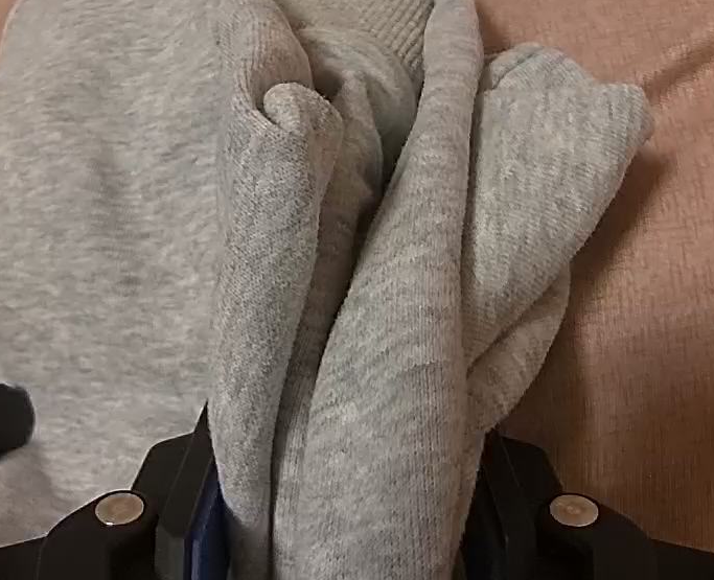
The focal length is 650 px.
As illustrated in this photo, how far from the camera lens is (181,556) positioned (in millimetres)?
75

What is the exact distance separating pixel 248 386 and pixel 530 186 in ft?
0.169

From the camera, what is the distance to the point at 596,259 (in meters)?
0.120

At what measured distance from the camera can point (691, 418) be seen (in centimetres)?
9.9

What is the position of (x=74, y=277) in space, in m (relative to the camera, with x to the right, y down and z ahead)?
(-0.066, -0.002, 0.141)

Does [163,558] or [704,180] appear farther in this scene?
[704,180]

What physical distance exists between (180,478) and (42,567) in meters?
0.026

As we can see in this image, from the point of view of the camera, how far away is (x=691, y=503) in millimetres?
93

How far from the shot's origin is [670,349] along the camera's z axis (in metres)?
0.105

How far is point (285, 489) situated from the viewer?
0.085m

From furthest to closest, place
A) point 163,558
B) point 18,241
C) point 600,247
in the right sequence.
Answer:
point 18,241, point 600,247, point 163,558

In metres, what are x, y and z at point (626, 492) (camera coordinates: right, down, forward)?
(0.046, 0.035, 0.099)

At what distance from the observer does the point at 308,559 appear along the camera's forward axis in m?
0.077

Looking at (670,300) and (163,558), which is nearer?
(163,558)

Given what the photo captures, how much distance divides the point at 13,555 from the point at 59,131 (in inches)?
4.34

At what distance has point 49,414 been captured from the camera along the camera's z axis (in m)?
0.147

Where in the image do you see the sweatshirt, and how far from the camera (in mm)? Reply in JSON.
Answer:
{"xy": [109, 160], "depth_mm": 143}

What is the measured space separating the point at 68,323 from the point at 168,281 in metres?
0.031
